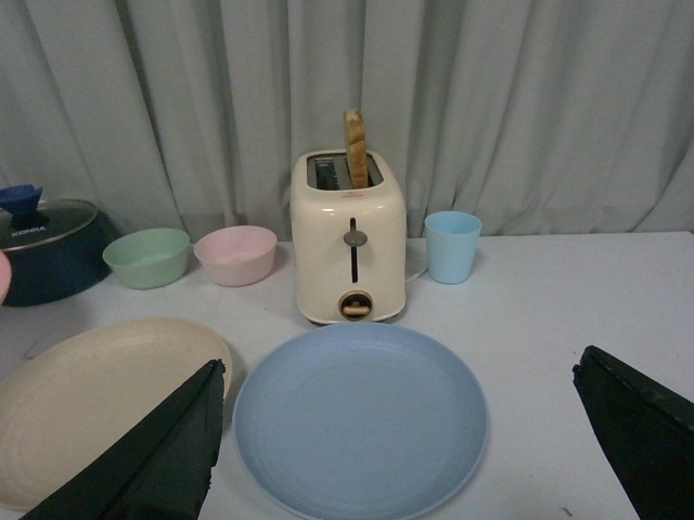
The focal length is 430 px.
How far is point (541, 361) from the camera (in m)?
0.467
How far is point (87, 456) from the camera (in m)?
0.372
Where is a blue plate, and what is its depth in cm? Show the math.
Location: (358, 417)
Edges: (233, 421), (487, 421)
Apparent size = 487 - 233 = 254 px
True size ≈ 22.3 cm
Distance from the camera = focal length × true size / apparent size = 430 × 22.3 / 254 = 37.8 cm
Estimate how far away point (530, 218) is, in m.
0.696
